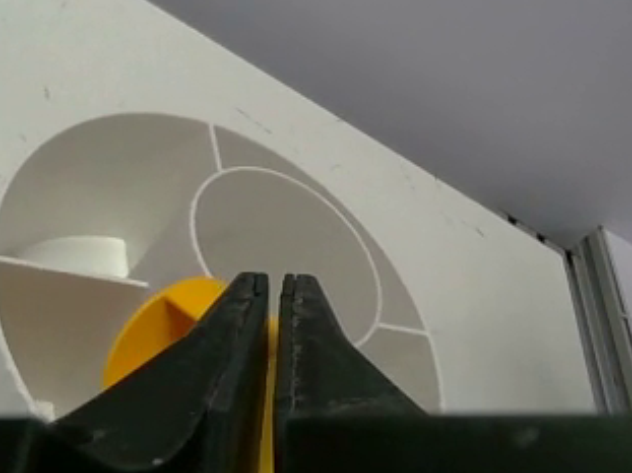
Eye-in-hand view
(1) Estimate how far from the lens the spot at pixel (226, 459) is. [millimetres]
Solution: 90 mm
(2) What distance separates the spot at pixel (612, 378) from the spot at pixel (439, 33)? [millimetres]
Solution: 257 mm
(3) Judging from the image, how far is the spot at pixel (393, 55) from the spot at pixel (521, 21)? [millimetres]
Solution: 89 mm
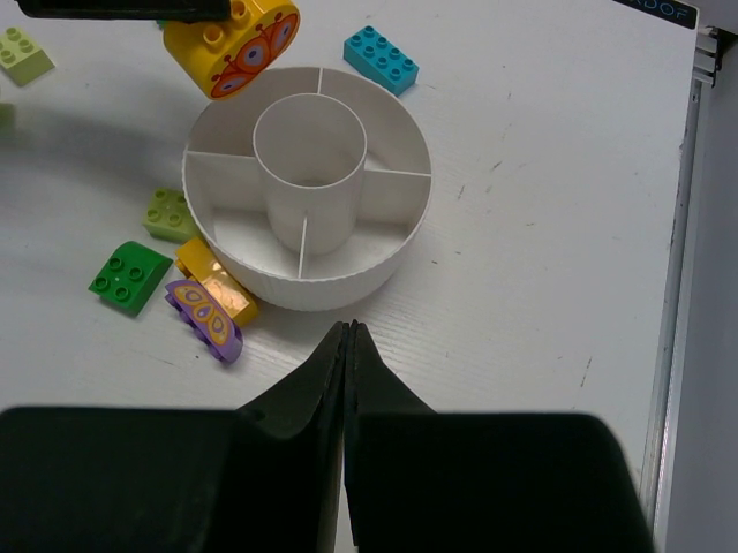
(4) Estimate how far from the lens the spot at pixel (619, 126) is. [millimetres]
Solution: 424 mm
(5) What distance separates the spot at pixel (158, 520) from the spot at pixel (619, 126)? [millimetres]
Solution: 497 mm
(6) Judging from the image, how far is the spot at pixel (246, 251) from the spot at pixel (45, 163)? [millimetres]
Solution: 190 mm
